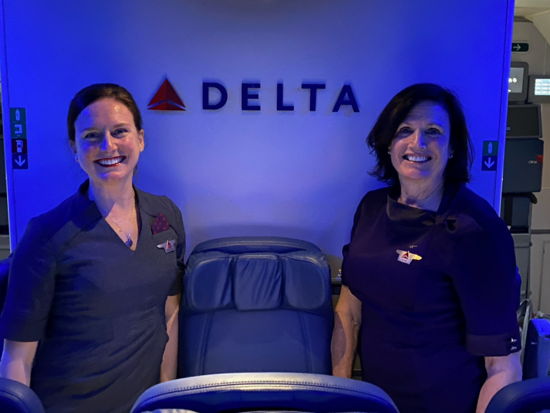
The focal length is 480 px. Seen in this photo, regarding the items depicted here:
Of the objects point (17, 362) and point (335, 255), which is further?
point (335, 255)

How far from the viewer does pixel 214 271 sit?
79.2 inches

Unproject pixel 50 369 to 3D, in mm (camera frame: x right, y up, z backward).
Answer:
(-755, -546, -1596)

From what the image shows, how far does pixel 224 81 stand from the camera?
2.26 metres

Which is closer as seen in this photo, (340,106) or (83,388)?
(83,388)

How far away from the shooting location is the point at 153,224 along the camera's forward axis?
5.72 feet

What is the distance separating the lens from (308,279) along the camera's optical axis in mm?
2057

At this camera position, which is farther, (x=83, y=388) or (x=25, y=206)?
(x=25, y=206)

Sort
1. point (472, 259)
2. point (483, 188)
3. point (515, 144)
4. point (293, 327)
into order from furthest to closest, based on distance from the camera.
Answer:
point (515, 144)
point (483, 188)
point (293, 327)
point (472, 259)

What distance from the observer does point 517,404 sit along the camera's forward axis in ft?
3.45

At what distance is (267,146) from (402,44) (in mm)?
784

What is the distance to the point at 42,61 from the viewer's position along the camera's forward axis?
220cm

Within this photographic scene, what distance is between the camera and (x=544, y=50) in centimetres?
430

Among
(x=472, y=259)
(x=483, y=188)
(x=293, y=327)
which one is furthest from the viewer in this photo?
(x=483, y=188)

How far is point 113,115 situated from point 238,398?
43.1 inches

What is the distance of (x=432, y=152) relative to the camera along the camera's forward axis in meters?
1.66

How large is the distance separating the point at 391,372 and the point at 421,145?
2.58ft

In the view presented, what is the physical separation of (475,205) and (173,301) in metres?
1.19

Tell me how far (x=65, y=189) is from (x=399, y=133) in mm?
1587

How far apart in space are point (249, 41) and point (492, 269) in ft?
4.69

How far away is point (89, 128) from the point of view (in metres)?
1.64

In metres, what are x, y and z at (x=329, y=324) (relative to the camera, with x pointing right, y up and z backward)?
(0.23, -0.51, -2.10)

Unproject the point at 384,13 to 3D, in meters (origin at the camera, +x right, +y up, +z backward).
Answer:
(0.50, 0.89, -2.26)
